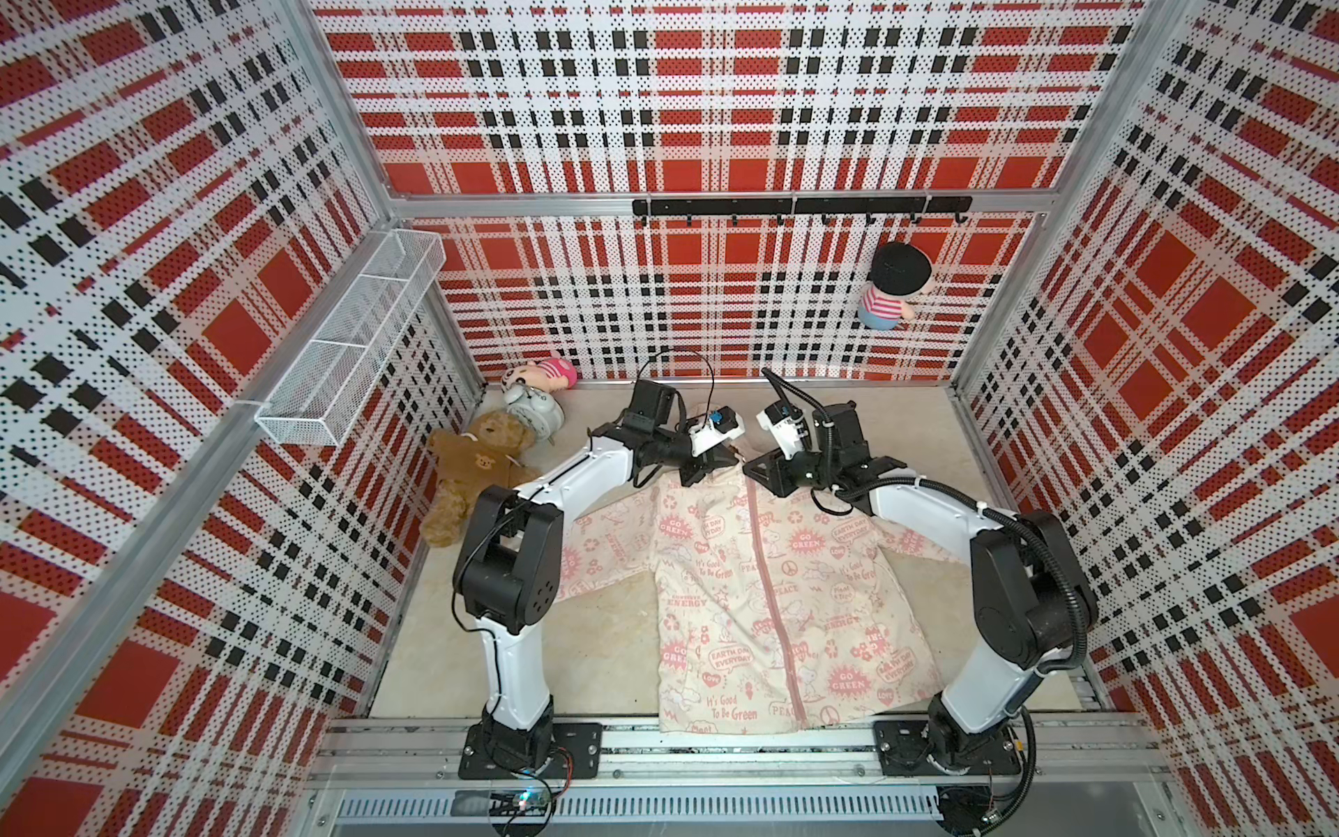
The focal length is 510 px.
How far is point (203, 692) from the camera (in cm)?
58.3
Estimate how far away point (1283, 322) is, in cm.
58.3
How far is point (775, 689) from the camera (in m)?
0.806
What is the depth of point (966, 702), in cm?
62.2
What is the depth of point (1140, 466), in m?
0.774
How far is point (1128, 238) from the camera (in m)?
0.792
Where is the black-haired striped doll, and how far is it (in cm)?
(899, 270), 94.2 cm
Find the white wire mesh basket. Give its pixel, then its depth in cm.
(317, 399), 69.7 cm
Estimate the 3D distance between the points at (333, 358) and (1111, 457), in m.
1.218
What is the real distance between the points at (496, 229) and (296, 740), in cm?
87.0
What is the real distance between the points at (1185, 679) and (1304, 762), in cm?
14.0
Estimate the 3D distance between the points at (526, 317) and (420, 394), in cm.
27.3
